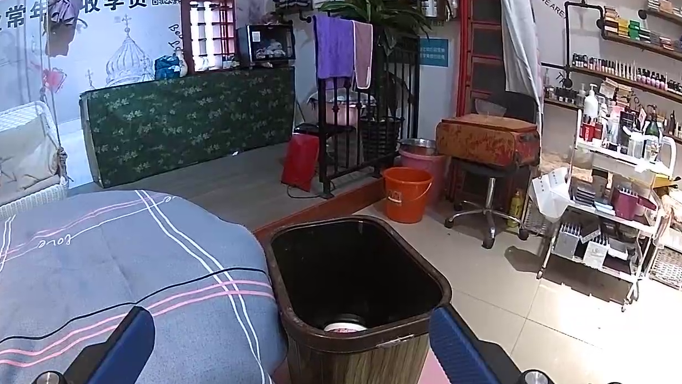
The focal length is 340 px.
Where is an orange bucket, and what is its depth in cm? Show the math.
Pixel: (407, 187)
Endpoints: (385, 192), (427, 198)
Span in pixels = sqrt((427 - 385)**2 + (198 - 192)**2) = 42 px
True span ~ 23.9 cm
Depth = focal length * true span / span in pixels = 340 * 23.9 / 42 = 193.5 cm
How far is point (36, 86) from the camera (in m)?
1.97
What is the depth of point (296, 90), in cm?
320.3
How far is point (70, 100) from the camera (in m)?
2.22
